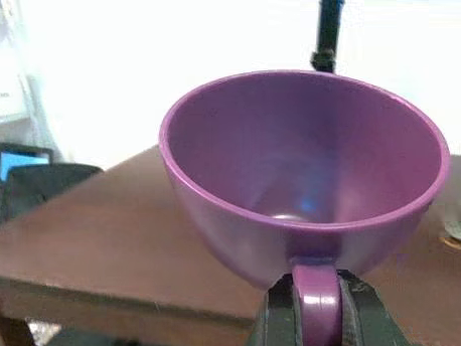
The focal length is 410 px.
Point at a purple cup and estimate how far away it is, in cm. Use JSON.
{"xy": [304, 172], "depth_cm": 18.4}
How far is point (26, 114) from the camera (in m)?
1.404
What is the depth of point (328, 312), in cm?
9.2
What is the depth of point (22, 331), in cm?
48.7
